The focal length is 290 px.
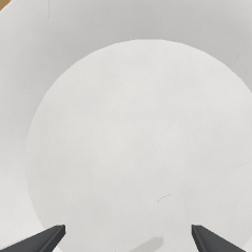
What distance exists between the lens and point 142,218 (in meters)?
0.142

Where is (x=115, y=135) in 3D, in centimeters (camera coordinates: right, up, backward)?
(-0.5, -0.5, -14.5)

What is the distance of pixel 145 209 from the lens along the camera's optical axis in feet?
0.466

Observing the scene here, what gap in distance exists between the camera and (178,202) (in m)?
0.139

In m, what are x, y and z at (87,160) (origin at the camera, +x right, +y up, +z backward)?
(-0.020, -0.018, -0.147)

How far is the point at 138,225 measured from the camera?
14.2 centimetres

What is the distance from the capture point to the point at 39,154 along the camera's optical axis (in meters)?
0.151

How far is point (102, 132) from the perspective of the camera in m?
0.146

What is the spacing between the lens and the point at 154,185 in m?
0.141

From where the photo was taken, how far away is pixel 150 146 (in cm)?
14.2

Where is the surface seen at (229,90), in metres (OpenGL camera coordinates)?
(0.051, 0.019, -0.137)

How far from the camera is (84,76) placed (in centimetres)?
14.8
